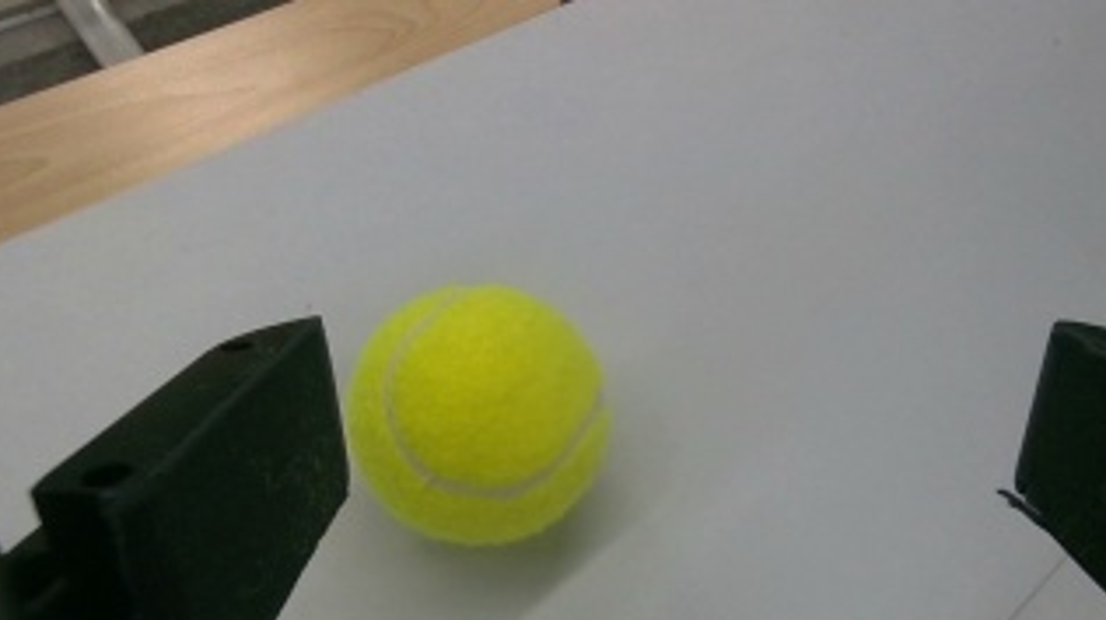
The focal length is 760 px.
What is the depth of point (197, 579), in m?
0.07
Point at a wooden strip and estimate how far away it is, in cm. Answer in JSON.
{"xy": [19, 166], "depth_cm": 29.9}
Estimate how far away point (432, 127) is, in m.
0.29
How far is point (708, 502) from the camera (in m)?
0.22
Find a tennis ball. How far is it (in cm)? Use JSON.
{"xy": [481, 422], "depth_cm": 16.7}
